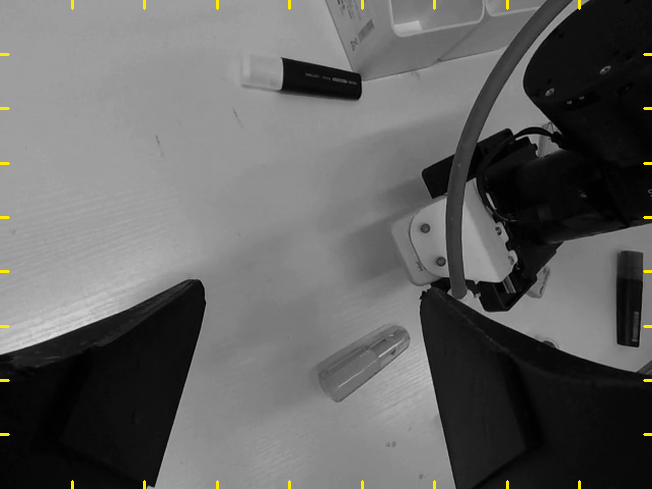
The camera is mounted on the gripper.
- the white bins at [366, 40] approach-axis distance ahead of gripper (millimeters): 258
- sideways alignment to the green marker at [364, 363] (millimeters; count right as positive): +36
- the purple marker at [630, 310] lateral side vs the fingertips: right
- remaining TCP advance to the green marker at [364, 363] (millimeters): 50
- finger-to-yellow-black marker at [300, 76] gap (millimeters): 238
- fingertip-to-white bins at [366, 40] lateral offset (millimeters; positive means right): +38
